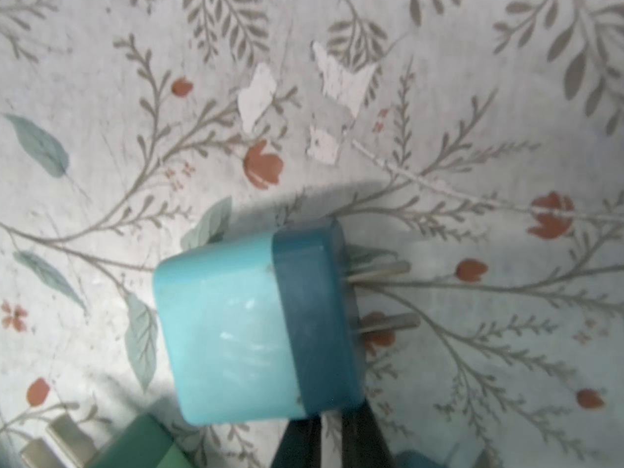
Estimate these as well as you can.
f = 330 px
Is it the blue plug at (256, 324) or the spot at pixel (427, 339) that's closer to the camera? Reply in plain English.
From the camera's viewpoint, the closer of the blue plug at (256, 324) and the spot at pixel (427, 339) is the blue plug at (256, 324).

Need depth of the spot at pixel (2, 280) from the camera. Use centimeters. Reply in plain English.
The distance between the lens and the spot at pixel (2, 280) is 12.3 cm.

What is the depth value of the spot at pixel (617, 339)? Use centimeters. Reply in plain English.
Seen from the camera, the spot at pixel (617, 339) lies at a depth of 8.6 cm.

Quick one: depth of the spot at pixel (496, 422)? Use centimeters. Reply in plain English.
The spot at pixel (496, 422) sits 9.6 cm from the camera.

